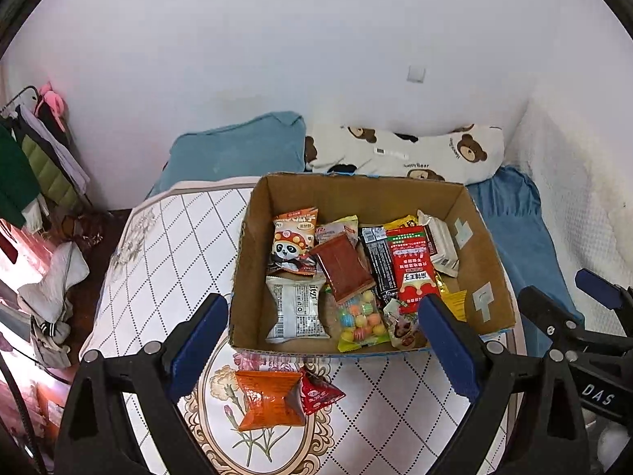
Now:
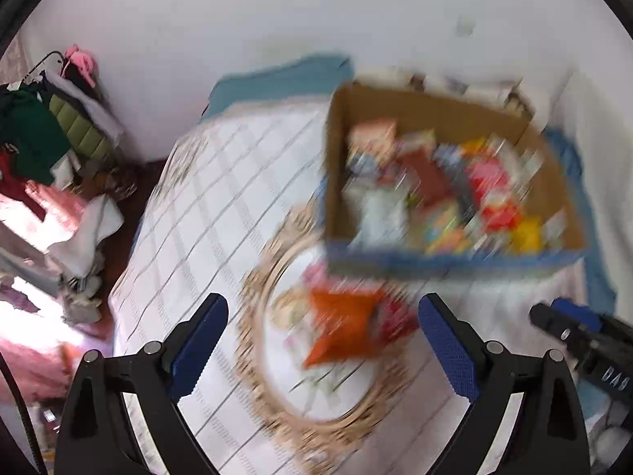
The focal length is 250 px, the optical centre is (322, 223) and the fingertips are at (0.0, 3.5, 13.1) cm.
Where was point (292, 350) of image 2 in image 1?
[230, 417]
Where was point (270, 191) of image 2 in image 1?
[207, 276]
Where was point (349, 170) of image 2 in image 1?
[273, 259]
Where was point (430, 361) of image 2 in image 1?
[351, 428]
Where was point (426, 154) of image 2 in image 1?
[348, 238]
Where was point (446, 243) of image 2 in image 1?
[361, 328]
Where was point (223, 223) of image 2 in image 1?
[169, 303]
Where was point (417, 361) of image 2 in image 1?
[339, 428]
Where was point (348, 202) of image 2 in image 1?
[269, 293]
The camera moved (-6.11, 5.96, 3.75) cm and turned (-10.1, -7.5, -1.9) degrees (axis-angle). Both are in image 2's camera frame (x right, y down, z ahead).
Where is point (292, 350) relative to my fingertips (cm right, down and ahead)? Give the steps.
Match in image 1: (230, 417)
Lens distortion: too large to triangulate
Depth by eye ≈ 26.1 cm
Right of the camera ≈ -3.4 cm
Down from the camera ≈ 14.7 cm
Offset = (right, down, depth) − fingertips = (-3.4, 14.7, 26.1) − (0.0, 3.5, 13.1) = (-3.4, 11.2, 13.0) cm
Is that point where the fingertips would close? no
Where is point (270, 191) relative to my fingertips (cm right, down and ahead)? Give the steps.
Match in image 1: (207, 276)
Lens distortion: too large to triangulate
Depth by eye ≈ 34.8 cm
Right of the camera ≈ -7.4 cm
Down from the camera ≈ -4.7 cm
Offset = (right, down, depth) − fingertips = (-7.4, -4.7, 34.8) − (0.0, 3.5, 13.1) = (-7.4, -8.2, 21.7) cm
Is that point where the fingertips would close? no
